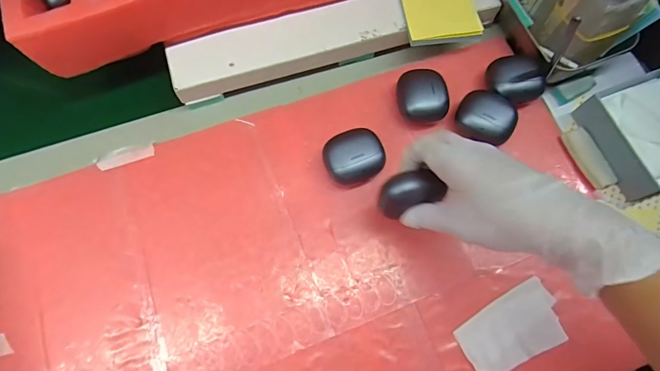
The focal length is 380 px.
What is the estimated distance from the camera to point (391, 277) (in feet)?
1.168

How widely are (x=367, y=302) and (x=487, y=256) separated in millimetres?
123

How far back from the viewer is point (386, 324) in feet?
1.132

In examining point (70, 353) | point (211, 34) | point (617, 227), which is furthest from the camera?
point (211, 34)

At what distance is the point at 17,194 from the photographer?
1.234 feet

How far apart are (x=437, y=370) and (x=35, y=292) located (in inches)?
14.46

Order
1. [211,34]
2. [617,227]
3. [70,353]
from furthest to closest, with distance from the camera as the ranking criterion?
1. [211,34]
2. [70,353]
3. [617,227]

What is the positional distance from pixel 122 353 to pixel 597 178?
18.67 inches

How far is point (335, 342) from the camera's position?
0.339 metres

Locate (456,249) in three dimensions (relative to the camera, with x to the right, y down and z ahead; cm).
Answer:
(12.1, 6.2, 36.8)

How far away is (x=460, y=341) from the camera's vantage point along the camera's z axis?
0.340m

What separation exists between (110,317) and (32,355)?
67 millimetres

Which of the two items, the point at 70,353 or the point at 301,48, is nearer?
the point at 70,353

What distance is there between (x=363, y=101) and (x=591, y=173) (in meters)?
0.242

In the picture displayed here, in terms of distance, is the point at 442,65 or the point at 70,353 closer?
the point at 70,353

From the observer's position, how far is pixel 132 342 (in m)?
0.335

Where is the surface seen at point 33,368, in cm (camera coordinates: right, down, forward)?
(-25.2, 15.5, 32.6)

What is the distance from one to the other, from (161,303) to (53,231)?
0.427 feet

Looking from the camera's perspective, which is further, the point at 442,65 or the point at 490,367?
the point at 442,65

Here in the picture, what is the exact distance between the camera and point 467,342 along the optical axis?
33.9 cm

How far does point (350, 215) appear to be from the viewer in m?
0.377

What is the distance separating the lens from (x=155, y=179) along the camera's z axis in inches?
14.97

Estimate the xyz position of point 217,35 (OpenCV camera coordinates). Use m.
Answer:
(-0.116, -0.156, 0.398)
